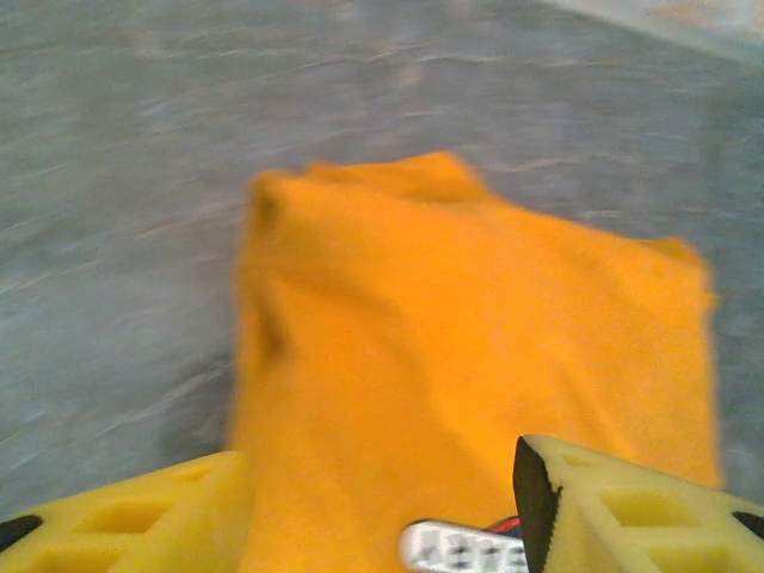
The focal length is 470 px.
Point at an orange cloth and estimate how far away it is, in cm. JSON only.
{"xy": [404, 340], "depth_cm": 20.4}
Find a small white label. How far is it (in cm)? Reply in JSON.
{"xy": [433, 546], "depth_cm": 18.8}
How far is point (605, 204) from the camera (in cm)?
30.1
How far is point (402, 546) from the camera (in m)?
0.186
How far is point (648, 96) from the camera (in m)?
0.331
